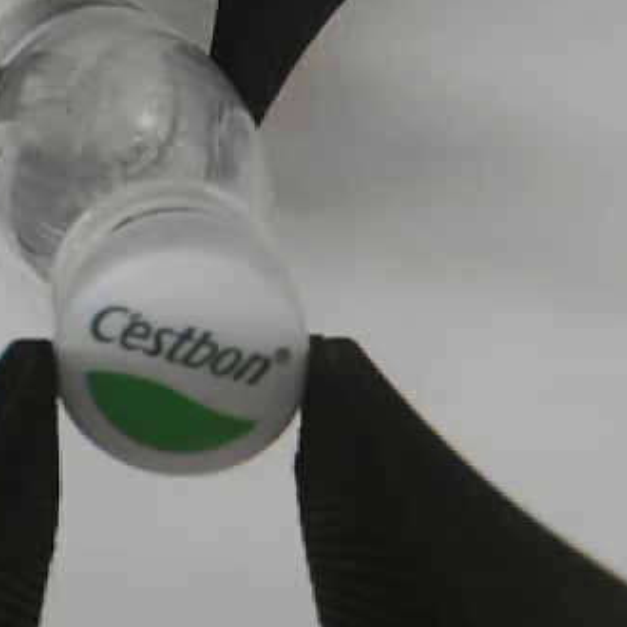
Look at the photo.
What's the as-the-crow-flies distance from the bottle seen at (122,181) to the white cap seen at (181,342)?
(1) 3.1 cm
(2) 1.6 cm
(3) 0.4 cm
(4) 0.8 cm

1

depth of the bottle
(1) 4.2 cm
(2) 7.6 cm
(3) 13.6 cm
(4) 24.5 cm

3

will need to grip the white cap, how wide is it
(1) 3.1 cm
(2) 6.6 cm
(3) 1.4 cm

1

